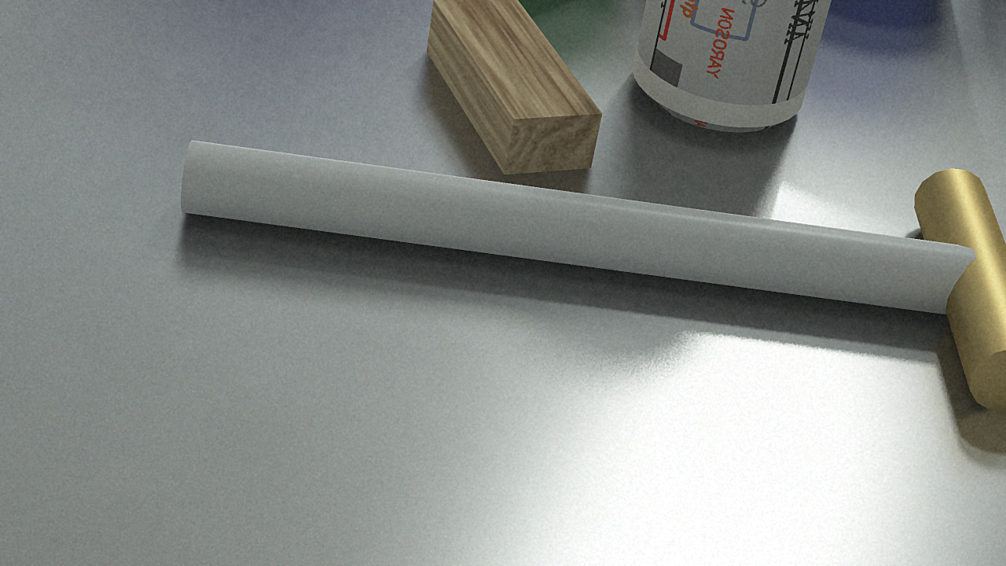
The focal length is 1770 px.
(1) Seen from the camera, which is farther off, point (738, 252) or point (313, 56)?
Solution: point (313, 56)
(2) Need to know the nearer one: point (387, 407) or the block at (513, 86).
Solution: point (387, 407)
(3) How far does the hammer at (644, 237) lie from the point of view of this shot (centimeters)?
Solution: 60.2
(4) Find the depth of point (730, 155). Answer in centimeters.
Solution: 69.6
(5) How much distance separates the camera from point (944, 271) (centimeters)?
Solution: 60.9
(6) Camera distance of point (427, 321) (centimeters)?
Solution: 57.9
(7) What's the z-distance of point (545, 244) from the camera (centimeters)?
Solution: 60.2
